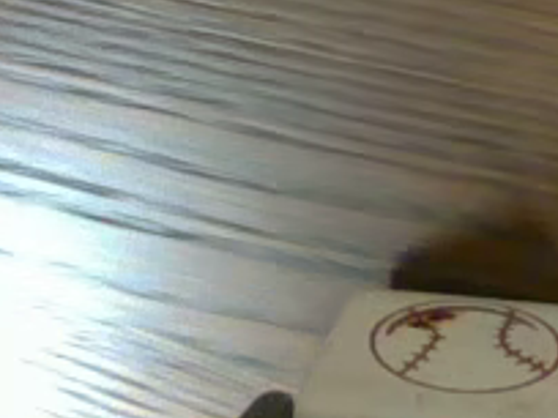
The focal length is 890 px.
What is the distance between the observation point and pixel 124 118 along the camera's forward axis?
123 mm

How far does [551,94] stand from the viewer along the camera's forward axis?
0.099 m

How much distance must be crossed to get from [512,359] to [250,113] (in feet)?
0.150

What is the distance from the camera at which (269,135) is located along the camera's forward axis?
0.115 metres

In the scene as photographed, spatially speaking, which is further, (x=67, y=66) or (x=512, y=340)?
(x=67, y=66)

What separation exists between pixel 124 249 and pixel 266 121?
1.18 inches

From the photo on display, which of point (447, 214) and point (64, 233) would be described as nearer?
point (447, 214)

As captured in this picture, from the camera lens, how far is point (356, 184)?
0.370ft

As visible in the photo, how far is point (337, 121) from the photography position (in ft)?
0.364

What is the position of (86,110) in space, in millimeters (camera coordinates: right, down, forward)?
(-25, -14, 125)

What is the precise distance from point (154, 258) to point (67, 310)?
0.059 ft

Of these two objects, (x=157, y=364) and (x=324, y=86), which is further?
(x=157, y=364)

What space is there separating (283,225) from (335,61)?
24 millimetres

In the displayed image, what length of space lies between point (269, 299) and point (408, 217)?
0.024 metres

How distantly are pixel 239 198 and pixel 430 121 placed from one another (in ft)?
0.094

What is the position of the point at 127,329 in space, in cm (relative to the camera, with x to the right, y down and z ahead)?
(-2.1, 1.7, 13.5)

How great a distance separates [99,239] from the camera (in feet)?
0.432

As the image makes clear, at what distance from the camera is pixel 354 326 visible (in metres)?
0.102

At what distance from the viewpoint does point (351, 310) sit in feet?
0.346

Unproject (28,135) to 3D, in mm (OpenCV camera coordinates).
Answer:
(-34, -11, 130)

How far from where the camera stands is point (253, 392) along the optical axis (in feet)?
0.428
